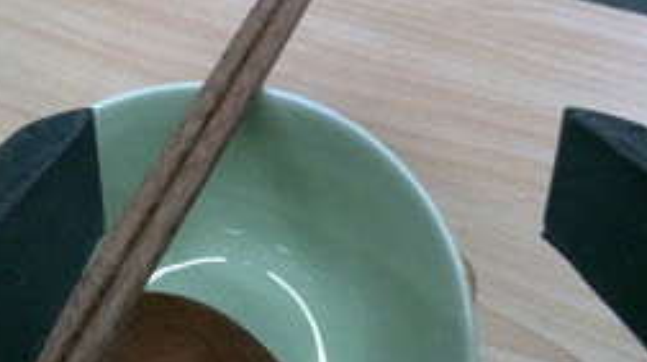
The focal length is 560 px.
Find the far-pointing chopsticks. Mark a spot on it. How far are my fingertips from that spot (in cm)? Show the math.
Where the fingertips would meet: at (319, 142), depth ≈ 11.2 cm
Far-pointing chopsticks: at (186, 160), depth ≈ 13.5 cm
Ahead = object depth − fingertip depth = 13.5 − 11.2 = 2.3 cm
Right of the fingertips ≈ -3.1 cm
Down from the fingertips ≈ 0.6 cm
Straight-line distance = √(ahead² + right² + down²) = √(2.3² + (-3.1)² + 0.6²) = 3.9 cm
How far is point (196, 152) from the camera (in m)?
0.136
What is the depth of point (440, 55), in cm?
26.3
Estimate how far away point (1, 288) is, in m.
0.065
